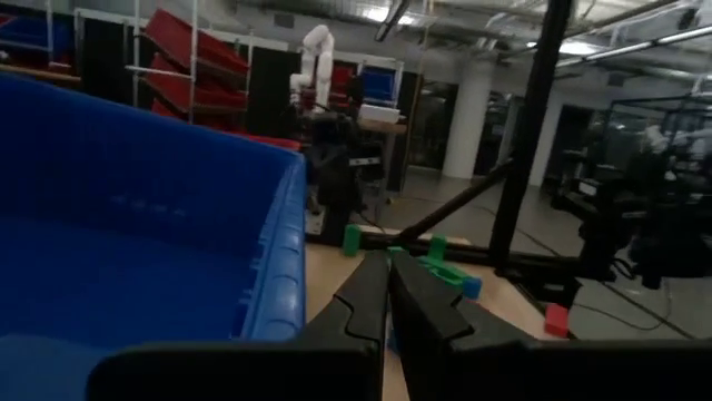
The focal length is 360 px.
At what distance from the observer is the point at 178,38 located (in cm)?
276.0

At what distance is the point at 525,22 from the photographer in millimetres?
5412

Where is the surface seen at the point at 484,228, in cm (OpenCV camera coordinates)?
(139.0, 27.9, 396.4)

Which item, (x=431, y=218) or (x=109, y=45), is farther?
(x=109, y=45)

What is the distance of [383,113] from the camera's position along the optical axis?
9.142 feet

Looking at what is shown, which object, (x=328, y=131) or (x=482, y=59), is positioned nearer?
(x=328, y=131)

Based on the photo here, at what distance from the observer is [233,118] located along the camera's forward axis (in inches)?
145.77

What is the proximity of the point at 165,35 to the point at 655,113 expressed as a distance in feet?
20.274

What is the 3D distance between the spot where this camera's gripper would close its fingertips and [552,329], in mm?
549

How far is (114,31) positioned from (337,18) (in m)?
2.963

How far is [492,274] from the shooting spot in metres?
0.746

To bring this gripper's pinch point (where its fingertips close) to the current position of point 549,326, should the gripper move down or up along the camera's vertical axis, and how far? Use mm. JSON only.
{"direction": "down", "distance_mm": 170}

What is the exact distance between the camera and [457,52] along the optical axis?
583.6 cm

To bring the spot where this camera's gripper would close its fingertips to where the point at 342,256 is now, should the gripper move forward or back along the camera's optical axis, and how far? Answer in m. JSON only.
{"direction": "forward", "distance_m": 0.610}

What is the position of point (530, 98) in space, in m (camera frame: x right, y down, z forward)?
(0.347, -0.212, 0.723)

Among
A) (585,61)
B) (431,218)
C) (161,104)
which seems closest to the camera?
(431,218)

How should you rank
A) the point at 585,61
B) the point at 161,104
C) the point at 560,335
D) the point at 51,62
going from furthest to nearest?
the point at 585,61, the point at 51,62, the point at 161,104, the point at 560,335

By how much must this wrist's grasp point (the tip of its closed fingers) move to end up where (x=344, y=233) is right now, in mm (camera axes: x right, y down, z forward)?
(-40, 44, 654)

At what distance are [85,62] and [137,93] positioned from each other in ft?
4.992

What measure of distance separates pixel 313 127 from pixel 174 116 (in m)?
2.857

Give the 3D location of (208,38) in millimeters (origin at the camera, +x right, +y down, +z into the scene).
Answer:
(-1279, -1408, 3048)

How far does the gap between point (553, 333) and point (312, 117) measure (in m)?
0.510

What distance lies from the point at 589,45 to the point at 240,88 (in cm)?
509.3

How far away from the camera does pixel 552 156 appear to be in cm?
590.6

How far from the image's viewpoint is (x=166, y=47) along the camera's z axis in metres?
2.760

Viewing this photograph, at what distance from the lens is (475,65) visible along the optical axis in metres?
5.877

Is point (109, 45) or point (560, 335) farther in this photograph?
point (109, 45)
